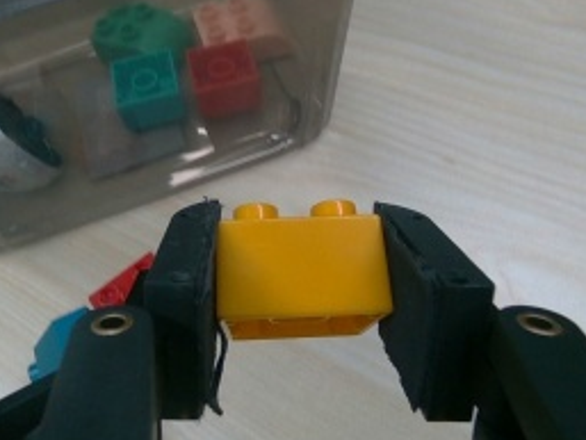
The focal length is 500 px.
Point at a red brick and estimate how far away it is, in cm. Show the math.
Location: (224, 76)
Edges: (191, 86), (259, 73)
Span in pixels = √((259 − 191)² + (86 − 73)²) = 69 px
Real span ≈ 2.5 cm
Depth = focal length × real span / span in pixels = 500 × 2.5 / 69 = 18.1 cm
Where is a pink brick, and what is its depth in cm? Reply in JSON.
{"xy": [247, 23], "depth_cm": 16.1}
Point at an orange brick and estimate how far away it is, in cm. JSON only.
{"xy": [302, 267], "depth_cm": 9.3}
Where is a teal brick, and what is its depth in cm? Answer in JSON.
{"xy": [147, 92], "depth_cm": 17.2}
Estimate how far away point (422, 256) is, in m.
0.080
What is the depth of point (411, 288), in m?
0.081
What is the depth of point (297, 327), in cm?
9.5
